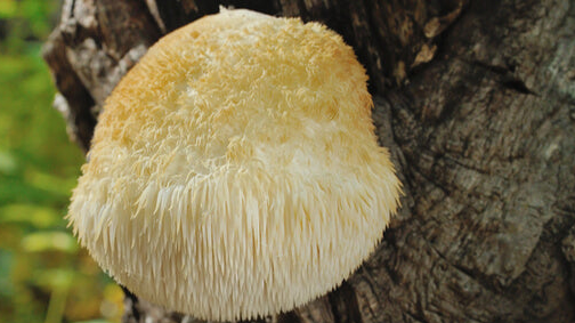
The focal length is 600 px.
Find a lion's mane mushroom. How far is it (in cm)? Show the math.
Location: (236, 170)
Endpoints: (106, 271), (362, 70)
Span in the image = √((362 - 106)² + (271 - 70)²) = 325 px
True span ≈ 13.5 cm
Distance = focal length · true span / span in the image = 600 · 13.5 / 325 = 24.9 cm
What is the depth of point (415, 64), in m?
0.28
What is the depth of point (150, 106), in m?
0.26
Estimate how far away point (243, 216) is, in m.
0.24
